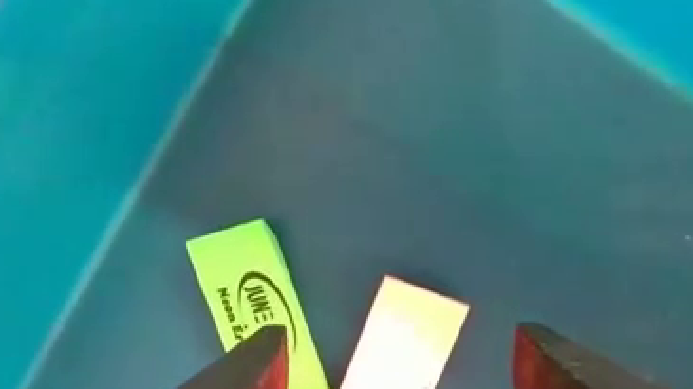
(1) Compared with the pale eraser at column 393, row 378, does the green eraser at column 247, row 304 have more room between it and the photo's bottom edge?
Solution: yes
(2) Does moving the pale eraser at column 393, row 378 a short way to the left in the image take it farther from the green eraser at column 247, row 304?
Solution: no
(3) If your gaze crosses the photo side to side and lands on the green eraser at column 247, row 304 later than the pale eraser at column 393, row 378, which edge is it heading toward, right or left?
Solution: left
